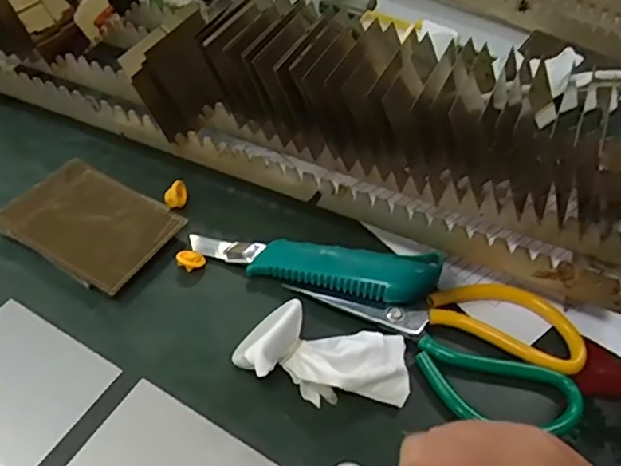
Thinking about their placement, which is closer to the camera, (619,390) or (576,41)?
(576,41)

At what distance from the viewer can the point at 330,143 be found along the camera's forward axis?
418 millimetres

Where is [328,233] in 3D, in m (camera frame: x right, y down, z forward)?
(0.014, 0.000, 0.441)

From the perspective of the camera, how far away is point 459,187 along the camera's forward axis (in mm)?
406

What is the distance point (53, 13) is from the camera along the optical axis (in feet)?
2.15

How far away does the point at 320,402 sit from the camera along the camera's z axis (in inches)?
13.63

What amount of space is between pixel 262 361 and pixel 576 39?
483mm

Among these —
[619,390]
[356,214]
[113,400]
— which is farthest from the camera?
[619,390]

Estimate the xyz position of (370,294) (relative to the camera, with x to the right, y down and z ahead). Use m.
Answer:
(0.040, 0.041, 0.387)

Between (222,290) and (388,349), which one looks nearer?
(388,349)

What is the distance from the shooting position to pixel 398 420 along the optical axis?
1.131 ft

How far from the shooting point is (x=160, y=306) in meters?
0.39

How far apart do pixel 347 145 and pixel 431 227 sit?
0.08 metres

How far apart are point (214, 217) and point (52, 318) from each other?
14.6 cm

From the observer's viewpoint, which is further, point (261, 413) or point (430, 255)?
point (430, 255)

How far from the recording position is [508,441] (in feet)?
0.71

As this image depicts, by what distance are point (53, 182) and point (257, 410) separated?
0.24 m

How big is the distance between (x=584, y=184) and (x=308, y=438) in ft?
0.96

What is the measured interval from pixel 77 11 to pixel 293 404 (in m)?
0.55

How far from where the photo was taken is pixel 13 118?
499mm

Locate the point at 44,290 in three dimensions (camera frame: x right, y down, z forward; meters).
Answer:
(-0.183, 0.040, 0.385)

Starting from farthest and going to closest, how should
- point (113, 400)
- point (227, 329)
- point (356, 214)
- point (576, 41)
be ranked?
point (576, 41) → point (356, 214) → point (227, 329) → point (113, 400)

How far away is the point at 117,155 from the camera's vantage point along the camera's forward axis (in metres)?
0.48
